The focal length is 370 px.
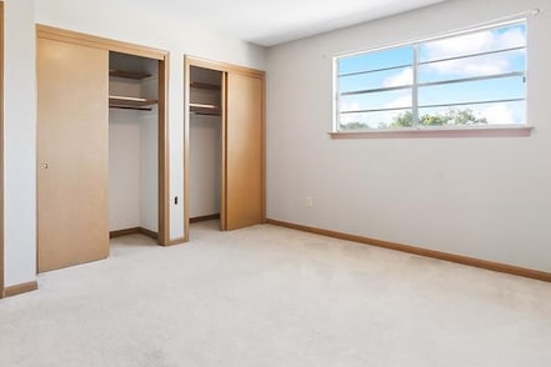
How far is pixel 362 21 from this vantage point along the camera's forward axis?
4.28m

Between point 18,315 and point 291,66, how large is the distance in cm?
409

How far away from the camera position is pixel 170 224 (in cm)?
417

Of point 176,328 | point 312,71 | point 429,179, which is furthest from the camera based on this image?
point 312,71

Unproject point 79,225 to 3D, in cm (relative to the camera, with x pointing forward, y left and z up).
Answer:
(339, 185, -39)

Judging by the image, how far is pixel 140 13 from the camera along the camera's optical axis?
3.69 m

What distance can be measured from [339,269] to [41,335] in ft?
7.88

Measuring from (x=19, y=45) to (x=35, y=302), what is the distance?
1.90 metres

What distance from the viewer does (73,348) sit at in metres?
2.00

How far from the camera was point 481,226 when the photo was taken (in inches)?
146

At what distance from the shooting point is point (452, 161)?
151 inches

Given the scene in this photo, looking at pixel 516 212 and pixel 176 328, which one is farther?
pixel 516 212

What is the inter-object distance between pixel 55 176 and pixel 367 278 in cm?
288

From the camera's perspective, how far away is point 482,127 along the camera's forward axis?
3.63 meters

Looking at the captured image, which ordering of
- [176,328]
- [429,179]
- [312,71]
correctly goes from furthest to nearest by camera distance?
[312,71] → [429,179] → [176,328]

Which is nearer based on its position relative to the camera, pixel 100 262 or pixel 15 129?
pixel 15 129

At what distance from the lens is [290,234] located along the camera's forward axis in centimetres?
488

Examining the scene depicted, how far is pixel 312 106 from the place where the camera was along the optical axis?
4.84m

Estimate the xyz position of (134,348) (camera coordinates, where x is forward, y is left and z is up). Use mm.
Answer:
(2048, 779, -901)

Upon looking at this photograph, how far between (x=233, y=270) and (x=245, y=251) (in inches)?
24.6

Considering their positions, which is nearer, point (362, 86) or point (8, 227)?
point (8, 227)

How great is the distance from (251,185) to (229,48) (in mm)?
1885

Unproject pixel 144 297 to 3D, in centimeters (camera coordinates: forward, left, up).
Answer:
(272, 97, -83)
